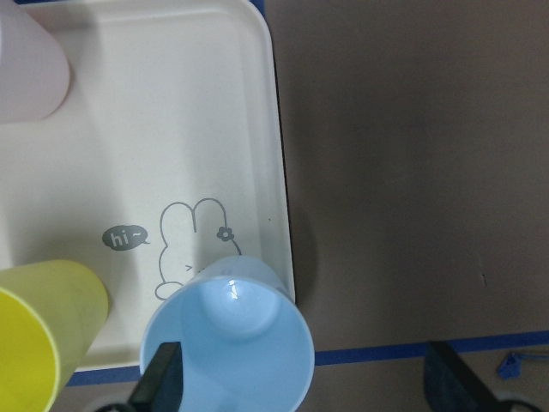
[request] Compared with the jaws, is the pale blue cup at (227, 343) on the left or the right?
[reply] left
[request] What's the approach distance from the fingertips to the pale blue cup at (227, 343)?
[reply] 84 mm
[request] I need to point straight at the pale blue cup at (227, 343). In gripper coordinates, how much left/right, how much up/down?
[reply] left by 44 mm; down by 37 mm
